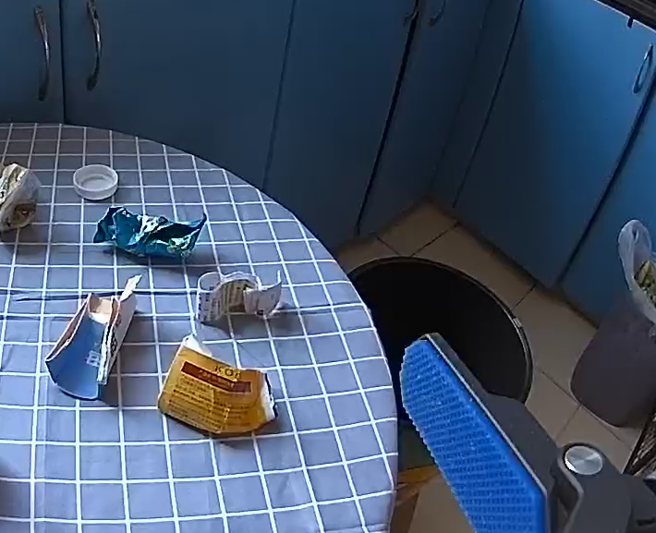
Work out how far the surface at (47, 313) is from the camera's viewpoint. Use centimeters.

It's 36.6cm away.

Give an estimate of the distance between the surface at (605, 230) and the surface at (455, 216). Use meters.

They're about 0.484m apart.

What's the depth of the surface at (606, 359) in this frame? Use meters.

Its depth is about 1.182m.

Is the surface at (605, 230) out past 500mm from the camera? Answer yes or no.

Yes.

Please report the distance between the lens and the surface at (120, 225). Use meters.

About 0.415m from the camera.

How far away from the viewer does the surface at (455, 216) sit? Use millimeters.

Approximately 1659mm.

